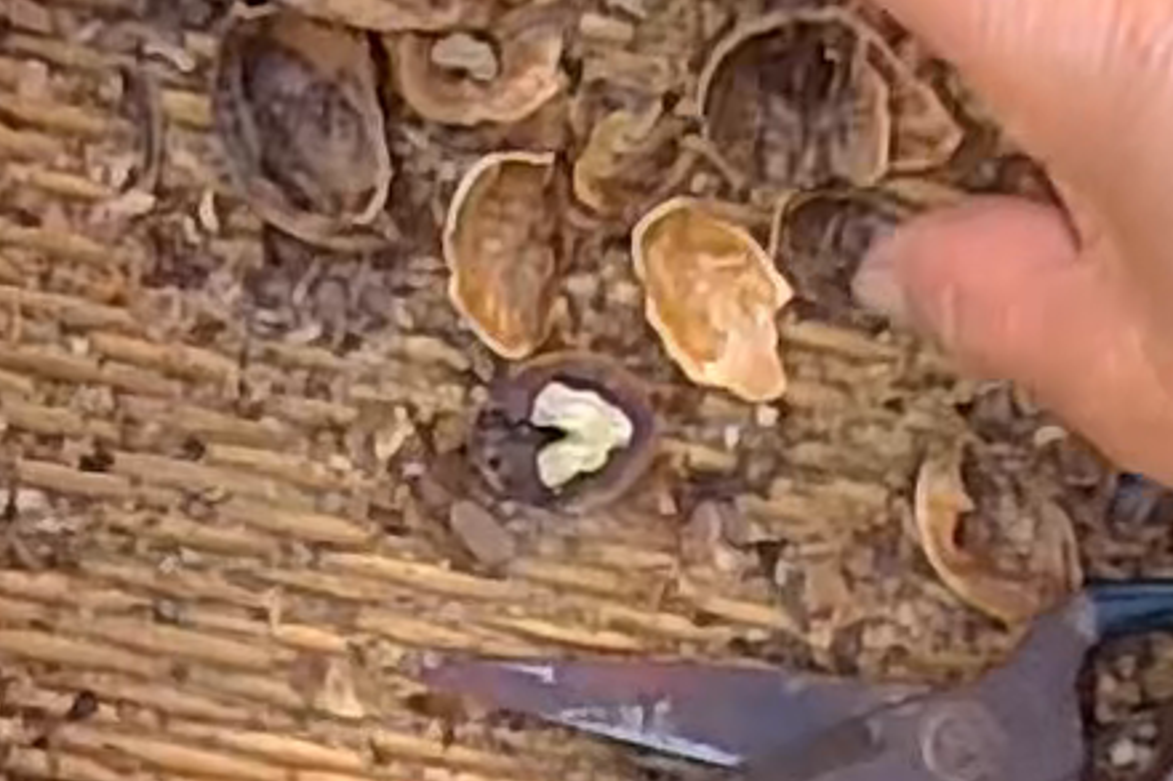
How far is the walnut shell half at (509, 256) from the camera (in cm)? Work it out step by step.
Endpoints: (504, 151), (504, 361)
Physical size ≈ 3.3 cm
Size in the image = 361 − 151 = 210 px
Focal length ≈ 1800 px
Depth = focal length × physical size ÷ size in the image = 1800 × 3.3 ÷ 210 = 28.3 cm
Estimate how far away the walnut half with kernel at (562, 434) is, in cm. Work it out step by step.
Endpoints: (473, 432), (654, 432)
Physical size ≈ 2.9 cm
Size in the image = 654 − 473 = 181 px
Depth = focal length × physical size ÷ size in the image = 1800 × 2.9 ÷ 181 = 28.8 cm
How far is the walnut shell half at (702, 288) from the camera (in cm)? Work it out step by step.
Endpoints: (657, 206), (779, 401)
Physical size ≈ 3.7 cm
Size in the image = √((779 − 657)² + (401 − 206)²) = 230 px
Depth = focal length × physical size ÷ size in the image = 1800 × 3.7 ÷ 230 = 29.0 cm
